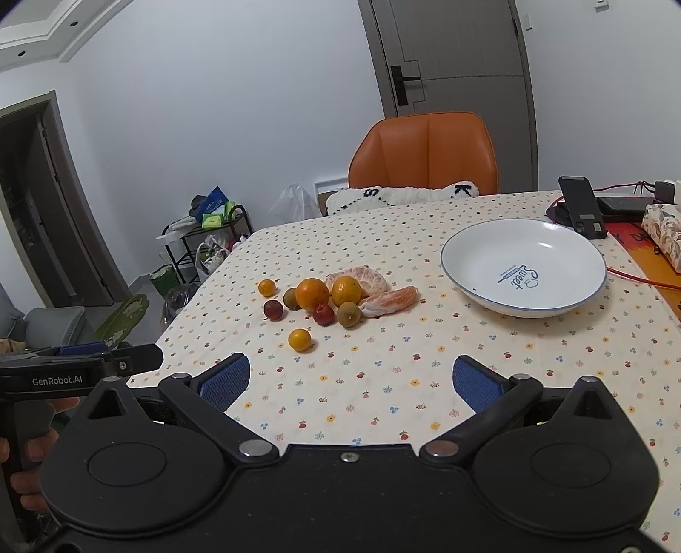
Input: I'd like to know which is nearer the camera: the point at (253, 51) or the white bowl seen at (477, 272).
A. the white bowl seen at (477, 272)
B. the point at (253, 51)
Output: A
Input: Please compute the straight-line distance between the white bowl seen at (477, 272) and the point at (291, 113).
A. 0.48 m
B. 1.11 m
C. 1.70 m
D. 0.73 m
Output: C
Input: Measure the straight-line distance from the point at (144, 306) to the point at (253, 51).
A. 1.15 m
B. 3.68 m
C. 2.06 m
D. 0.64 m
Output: C
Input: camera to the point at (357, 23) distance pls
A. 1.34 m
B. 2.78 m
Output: A
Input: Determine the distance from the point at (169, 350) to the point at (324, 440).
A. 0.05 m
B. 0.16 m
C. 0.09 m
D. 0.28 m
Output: D
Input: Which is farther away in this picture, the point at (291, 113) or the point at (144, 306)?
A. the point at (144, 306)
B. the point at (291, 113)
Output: A
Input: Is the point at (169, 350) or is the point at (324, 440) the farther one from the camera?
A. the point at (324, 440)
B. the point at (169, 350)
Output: B
